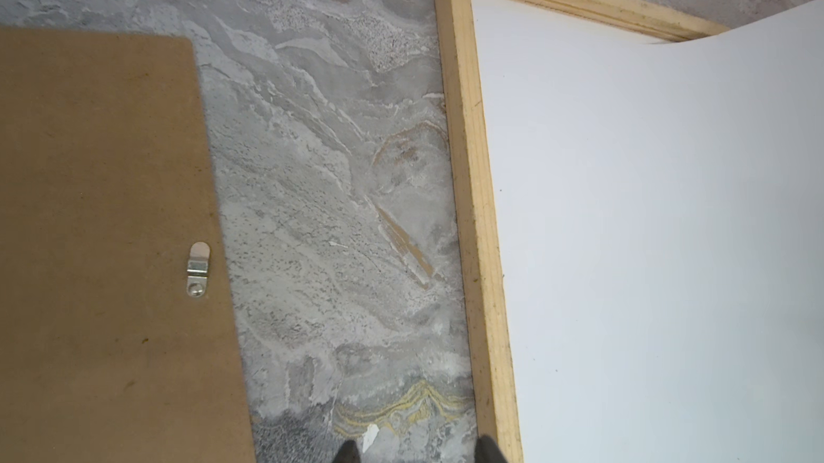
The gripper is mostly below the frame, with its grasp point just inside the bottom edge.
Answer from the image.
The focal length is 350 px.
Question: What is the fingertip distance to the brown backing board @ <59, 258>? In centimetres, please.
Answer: approximately 16 centimetres

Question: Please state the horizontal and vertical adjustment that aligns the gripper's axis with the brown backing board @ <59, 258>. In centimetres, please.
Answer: left: 14 centimetres, up: 2 centimetres

